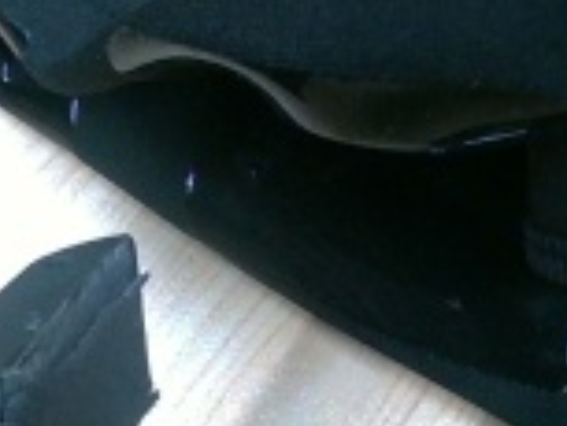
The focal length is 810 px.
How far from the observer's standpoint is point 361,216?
5.23 inches

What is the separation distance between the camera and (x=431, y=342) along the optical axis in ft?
0.409

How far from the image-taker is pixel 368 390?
4.99 inches

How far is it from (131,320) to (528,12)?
56 millimetres

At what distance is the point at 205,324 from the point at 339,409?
26 millimetres

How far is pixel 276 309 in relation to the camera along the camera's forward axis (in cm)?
13.3

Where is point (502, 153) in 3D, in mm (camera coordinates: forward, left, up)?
(132, -37, 10)

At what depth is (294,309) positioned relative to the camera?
133 mm

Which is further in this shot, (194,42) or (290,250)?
(290,250)

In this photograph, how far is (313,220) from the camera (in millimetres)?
134

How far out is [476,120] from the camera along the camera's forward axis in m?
0.094

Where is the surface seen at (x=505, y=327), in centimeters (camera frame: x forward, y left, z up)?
(12.4, -3.5, -1.8)

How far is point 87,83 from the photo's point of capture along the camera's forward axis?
0.402 feet

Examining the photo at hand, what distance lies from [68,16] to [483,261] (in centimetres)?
7.3

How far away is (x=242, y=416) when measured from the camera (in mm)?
125

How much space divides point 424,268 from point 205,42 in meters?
0.057

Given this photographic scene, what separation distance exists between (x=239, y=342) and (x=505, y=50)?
0.072 m

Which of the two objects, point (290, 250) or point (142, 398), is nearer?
point (142, 398)

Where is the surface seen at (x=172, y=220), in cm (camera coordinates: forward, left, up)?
(14.0, 1.8, -0.2)

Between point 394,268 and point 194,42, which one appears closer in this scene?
point 194,42
